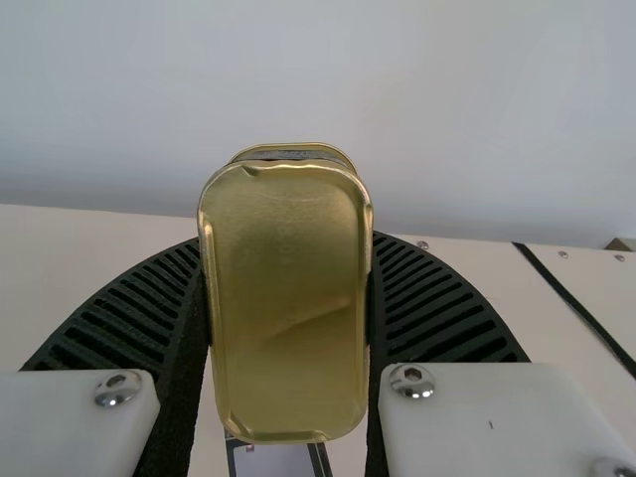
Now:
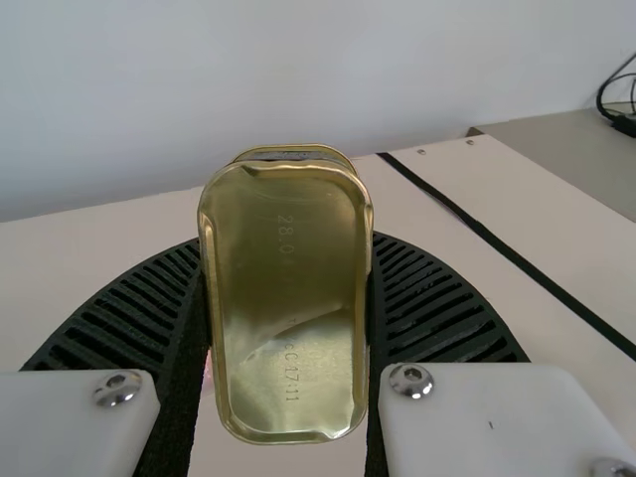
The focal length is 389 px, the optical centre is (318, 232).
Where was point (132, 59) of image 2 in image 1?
[302, 76]
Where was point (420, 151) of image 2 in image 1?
[562, 253]
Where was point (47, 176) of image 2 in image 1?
[177, 172]
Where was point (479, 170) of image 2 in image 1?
[631, 291]
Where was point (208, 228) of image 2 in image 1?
moved
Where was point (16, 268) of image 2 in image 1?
[121, 263]
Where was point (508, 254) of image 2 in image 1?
out of view
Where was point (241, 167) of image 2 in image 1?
moved
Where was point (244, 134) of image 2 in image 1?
[380, 181]
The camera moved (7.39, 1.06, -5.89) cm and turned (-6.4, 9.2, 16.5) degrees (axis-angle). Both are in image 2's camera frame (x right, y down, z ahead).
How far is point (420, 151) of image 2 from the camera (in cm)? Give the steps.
Match in image 1: (562, 253)
Lens distortion: small
With the camera's turn undone = (562, 253) rotated by (6.4, -9.2, -16.5) degrees = (475, 153)
Shift in x = 475 - 420 = 55 px
Pixels from centre = 475 - 318 = 157 px
Depth = (focal length · move right - pixels from centre · move ahead) / shift = (389 · 7.39 - 157 · (-5.89)) / 55 = (2874.71 - (-924.73)) / 55 = 3799.44 / 55 = 69.1 cm
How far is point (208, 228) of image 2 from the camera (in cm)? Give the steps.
Match in image 1: it moved, so can't triangulate
Depth by eye ≈ 10.5 cm
